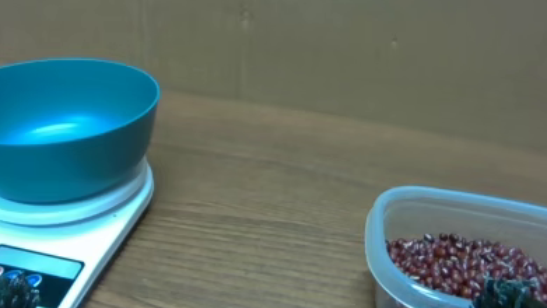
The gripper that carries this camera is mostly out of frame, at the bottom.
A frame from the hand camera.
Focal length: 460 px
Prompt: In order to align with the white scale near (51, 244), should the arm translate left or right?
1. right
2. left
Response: 2.

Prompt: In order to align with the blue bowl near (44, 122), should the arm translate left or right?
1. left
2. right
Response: 1.

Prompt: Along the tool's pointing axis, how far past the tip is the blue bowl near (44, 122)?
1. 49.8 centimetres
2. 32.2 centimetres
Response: 2.

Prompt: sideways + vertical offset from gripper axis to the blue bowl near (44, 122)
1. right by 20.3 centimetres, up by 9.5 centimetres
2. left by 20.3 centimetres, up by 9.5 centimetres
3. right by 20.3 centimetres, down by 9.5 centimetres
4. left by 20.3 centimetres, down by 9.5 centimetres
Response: 4.

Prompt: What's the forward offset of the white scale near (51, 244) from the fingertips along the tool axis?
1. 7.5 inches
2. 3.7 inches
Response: 1.

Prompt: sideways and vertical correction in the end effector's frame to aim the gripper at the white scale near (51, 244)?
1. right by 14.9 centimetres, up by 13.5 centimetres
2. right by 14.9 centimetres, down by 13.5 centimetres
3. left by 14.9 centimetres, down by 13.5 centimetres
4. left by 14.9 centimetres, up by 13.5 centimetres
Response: 3.

